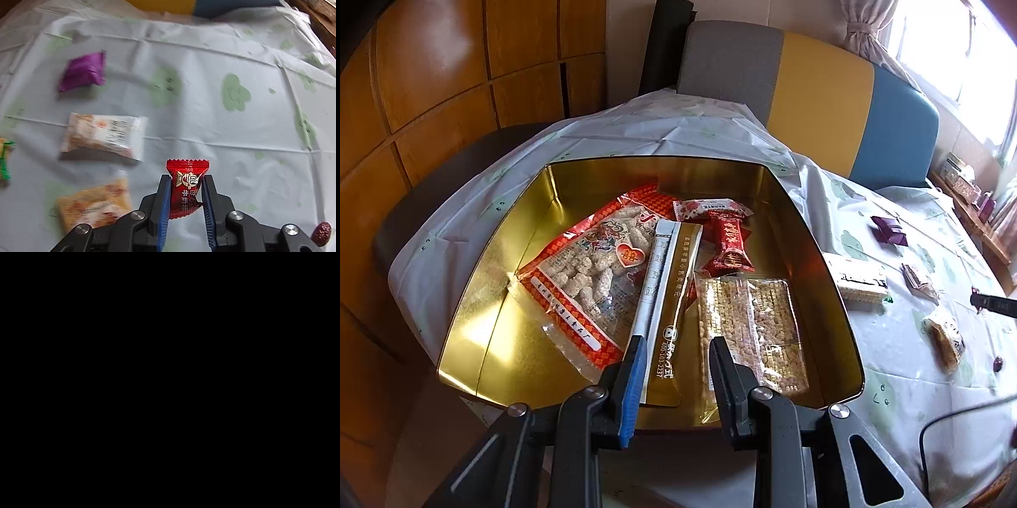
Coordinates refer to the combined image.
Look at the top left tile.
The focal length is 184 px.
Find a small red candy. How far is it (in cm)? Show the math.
Position in the image: (187, 185)
Endpoints: (187, 159), (187, 215)
Apparent size = 215 - 159 = 56 px
Physical size ~ 3.7 cm
Depth = focal length * physical size / apparent size = 184 * 3.7 / 56 = 12.2 cm
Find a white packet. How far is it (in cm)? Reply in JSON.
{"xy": [105, 138], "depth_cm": 17.2}
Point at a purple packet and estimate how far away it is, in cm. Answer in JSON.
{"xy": [83, 71], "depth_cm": 19.3}
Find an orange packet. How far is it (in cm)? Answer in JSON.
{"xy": [95, 205], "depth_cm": 13.6}
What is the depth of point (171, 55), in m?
0.261
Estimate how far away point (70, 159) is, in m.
0.166
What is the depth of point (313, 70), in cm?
33.1
